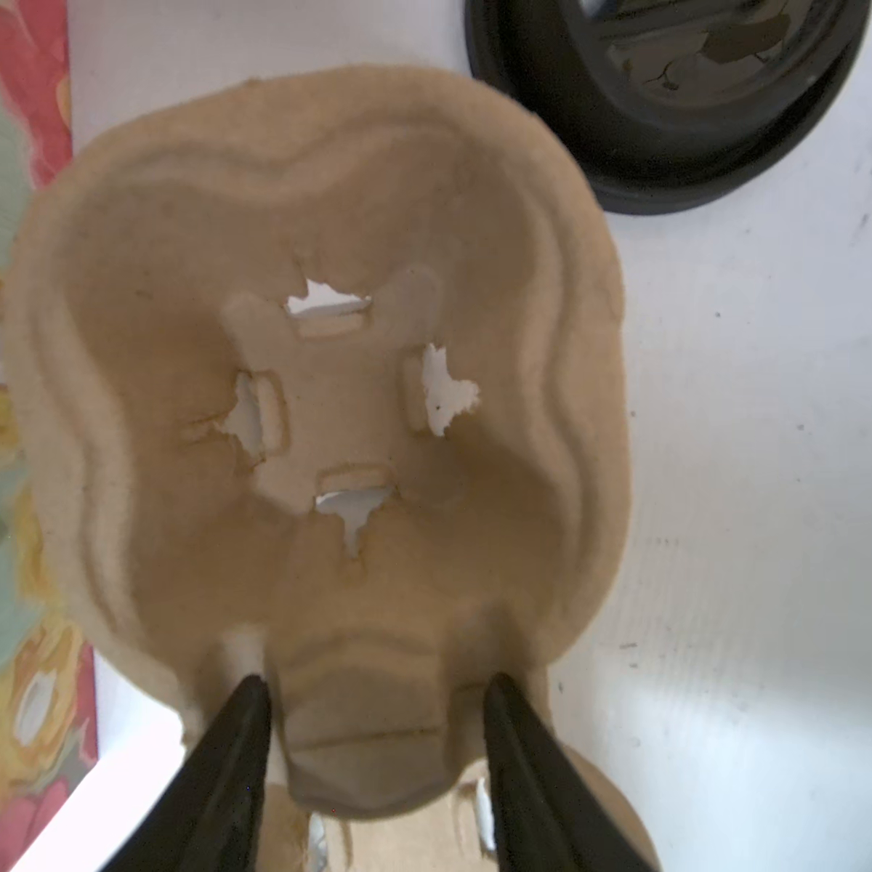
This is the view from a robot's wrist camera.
Input: How should I move — left/right, up/down — so the gripper aims at the round black lid at column 665, row 99 in cm?
Output: right 6.3, up 9.8
Input: In gripper-forward terms, how far away is the round black lid at column 665, row 99 from the tips in cm? Leave out the unit.
Output: 5.9
